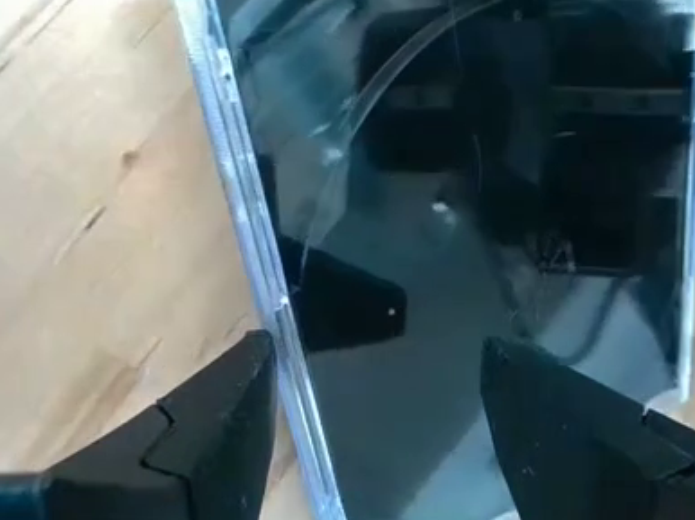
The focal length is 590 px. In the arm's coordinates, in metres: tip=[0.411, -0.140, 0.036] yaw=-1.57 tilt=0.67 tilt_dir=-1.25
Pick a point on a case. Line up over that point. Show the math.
Case: pixel (483, 220)
Spot straight below the gripper: (346, 346)
Error right in the image ≈ 0.033 m
Error up in the image ≈ 0.026 m
Image right, in the arm's axes = (cos(yaw), sin(yaw)) = (cos(-1.57), sin(-1.57)) = (0.001, -1.000)
Image up, in the arm's axes = (-sin(yaw), cos(yaw)) = (1.000, 0.001)
Move = error right × image right + error up × image up = 0.033 × (0.001, -1.000) + 0.026 × (1.000, 0.001) = (0.026, -0.033) m
Goal = tip + move = (0.411, -0.140) + (0.026, -0.033) = (0.437, -0.173) m
Length of the move = √(0.026² + (-0.033)²) = 0.042 m
Already lined up (within 0.02 m)? 0.042 ≥ 0.02, so no
